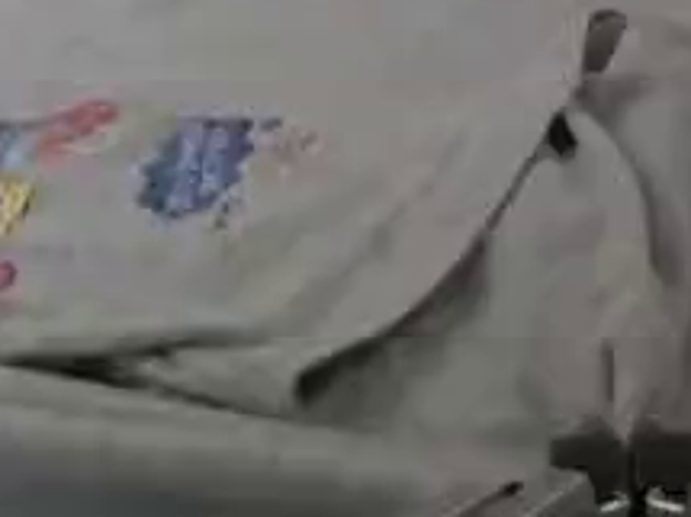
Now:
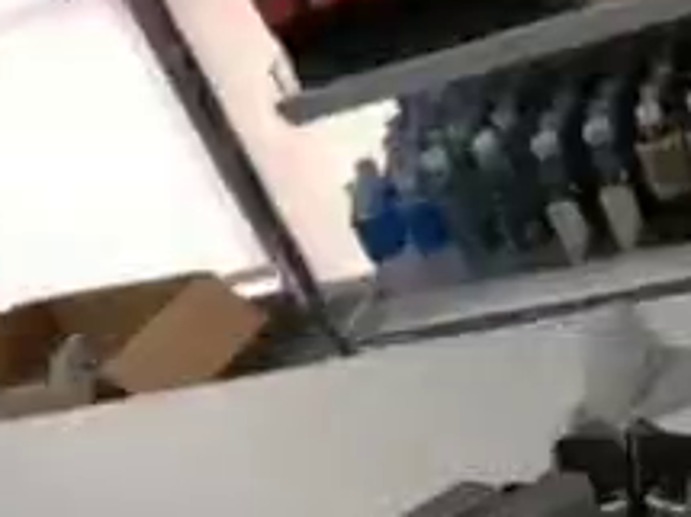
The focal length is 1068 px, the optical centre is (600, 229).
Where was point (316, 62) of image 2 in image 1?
out of view
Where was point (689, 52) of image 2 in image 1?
out of view
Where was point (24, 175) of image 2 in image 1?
out of view
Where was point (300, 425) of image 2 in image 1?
out of view
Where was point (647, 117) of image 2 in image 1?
out of view
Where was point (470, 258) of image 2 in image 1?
out of view
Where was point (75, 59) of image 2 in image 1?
out of view
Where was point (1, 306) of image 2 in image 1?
out of view
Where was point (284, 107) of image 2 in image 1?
out of view
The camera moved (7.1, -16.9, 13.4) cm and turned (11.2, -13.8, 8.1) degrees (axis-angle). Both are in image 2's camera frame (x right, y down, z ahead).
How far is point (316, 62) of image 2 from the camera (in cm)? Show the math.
Same point in image 1: out of view, so can't triangulate
Estimated depth ≈ 140.8 cm
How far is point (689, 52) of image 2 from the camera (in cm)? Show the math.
Same point in image 1: out of view, so can't triangulate
Estimated depth ≈ 142.3 cm
